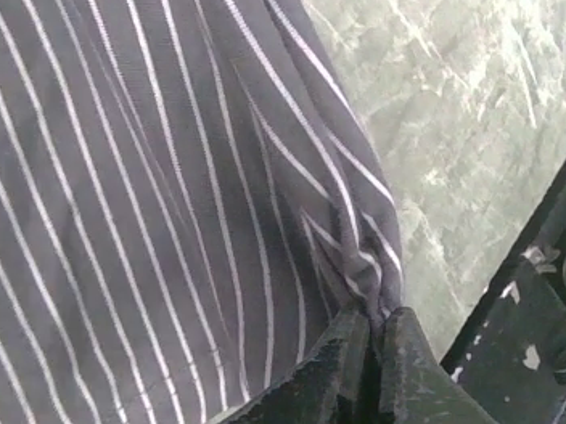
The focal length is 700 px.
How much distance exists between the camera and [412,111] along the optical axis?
8.85 inches

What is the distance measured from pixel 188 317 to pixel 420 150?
3.68 inches

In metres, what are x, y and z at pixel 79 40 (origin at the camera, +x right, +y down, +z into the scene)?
(-0.045, -0.039, 0.171)

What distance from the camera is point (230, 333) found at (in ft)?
0.635

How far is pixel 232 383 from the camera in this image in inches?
7.64

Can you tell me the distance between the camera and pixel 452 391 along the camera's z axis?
9.3 centimetres

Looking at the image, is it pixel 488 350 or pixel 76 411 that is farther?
pixel 488 350

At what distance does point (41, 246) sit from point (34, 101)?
0.032 metres

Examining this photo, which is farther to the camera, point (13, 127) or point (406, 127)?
point (406, 127)

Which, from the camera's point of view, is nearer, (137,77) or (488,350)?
(137,77)

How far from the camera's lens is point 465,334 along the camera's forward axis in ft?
0.811

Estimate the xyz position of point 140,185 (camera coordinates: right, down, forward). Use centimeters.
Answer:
(-3.4, -0.6, 18.0)

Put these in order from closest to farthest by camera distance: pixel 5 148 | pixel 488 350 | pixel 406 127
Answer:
pixel 5 148 → pixel 406 127 → pixel 488 350

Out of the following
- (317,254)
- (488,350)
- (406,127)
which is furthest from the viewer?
(488,350)

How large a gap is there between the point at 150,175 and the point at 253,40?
4.2cm

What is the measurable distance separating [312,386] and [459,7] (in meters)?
0.174

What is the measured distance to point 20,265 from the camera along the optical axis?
0.551ft

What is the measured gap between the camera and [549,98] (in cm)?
25.9

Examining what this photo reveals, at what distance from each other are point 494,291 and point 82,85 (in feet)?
0.525

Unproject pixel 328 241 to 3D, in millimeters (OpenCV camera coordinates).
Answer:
(13, 8, 189)

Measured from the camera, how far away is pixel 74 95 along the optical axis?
0.561ft

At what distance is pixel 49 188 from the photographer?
0.555 ft

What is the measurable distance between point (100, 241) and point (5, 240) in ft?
0.065
